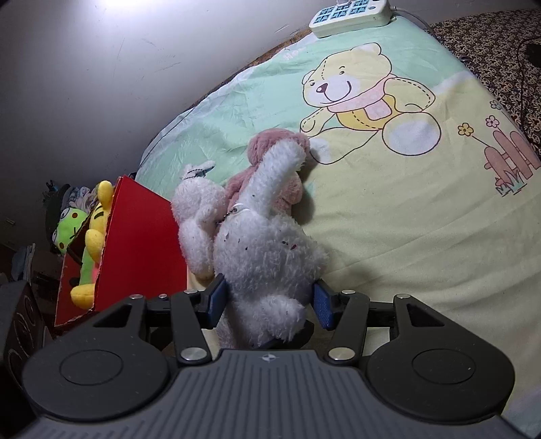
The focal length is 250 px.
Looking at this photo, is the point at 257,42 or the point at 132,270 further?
the point at 257,42

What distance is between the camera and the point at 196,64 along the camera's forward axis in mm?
547

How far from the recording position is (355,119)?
27.8 cm

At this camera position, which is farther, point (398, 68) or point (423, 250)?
point (398, 68)

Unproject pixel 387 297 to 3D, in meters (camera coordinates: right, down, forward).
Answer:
(0.095, 0.064, 0.183)

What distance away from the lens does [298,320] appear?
12.0 cm

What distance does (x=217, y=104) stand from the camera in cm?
51.7

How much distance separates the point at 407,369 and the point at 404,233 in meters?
0.172

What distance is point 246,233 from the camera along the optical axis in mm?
129

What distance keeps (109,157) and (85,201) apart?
215 mm

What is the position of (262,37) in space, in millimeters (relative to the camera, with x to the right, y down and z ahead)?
(-18, -443, 497)

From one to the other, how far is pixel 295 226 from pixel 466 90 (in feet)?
0.877

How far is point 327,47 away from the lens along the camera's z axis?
370 mm

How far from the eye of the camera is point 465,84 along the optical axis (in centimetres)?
19.8

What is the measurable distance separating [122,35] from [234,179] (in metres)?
0.552

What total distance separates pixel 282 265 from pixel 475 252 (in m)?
0.158

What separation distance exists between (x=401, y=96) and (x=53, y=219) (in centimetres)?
107.4

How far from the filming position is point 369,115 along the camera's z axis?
267 millimetres

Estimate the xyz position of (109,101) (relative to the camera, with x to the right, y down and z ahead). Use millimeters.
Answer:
(-492, -360, 596)

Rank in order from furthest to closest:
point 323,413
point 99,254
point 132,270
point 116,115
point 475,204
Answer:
point 116,115 → point 132,270 → point 99,254 → point 475,204 → point 323,413

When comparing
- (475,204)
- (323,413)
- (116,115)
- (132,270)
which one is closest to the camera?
(323,413)

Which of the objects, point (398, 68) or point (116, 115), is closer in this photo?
point (398, 68)

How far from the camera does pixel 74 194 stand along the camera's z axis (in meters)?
0.761
